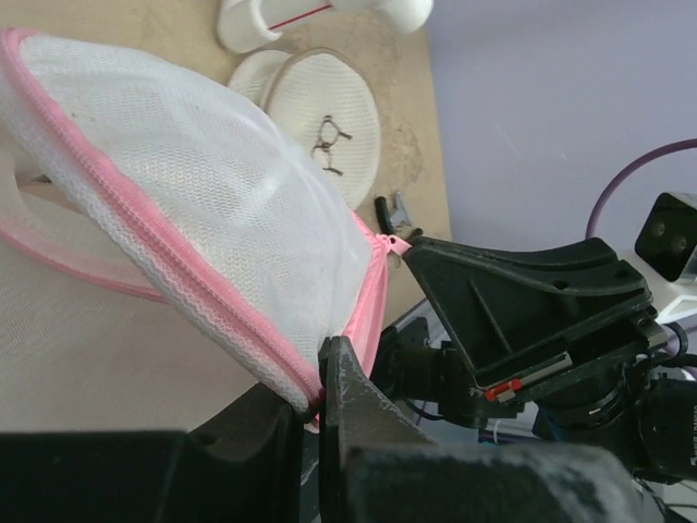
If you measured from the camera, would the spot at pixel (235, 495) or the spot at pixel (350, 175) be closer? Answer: The spot at pixel (235, 495)
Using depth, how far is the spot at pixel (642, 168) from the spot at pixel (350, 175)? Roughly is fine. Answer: Approximately 16 inches
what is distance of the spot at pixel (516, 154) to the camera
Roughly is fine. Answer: Approximately 28 inches
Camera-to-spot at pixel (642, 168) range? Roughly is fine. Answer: Approximately 24 inches
